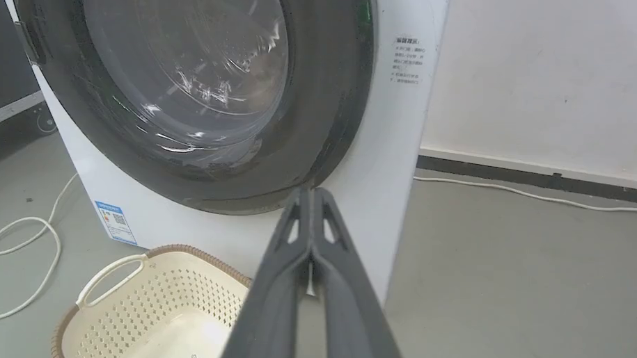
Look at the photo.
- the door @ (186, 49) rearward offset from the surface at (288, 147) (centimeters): 7
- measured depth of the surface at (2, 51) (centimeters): 96
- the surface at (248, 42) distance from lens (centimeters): 43
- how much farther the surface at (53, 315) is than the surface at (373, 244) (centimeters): 10
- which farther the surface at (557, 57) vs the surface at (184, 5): surface at (557, 57)
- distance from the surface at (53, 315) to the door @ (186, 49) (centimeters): 57
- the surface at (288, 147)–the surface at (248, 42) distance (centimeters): 15
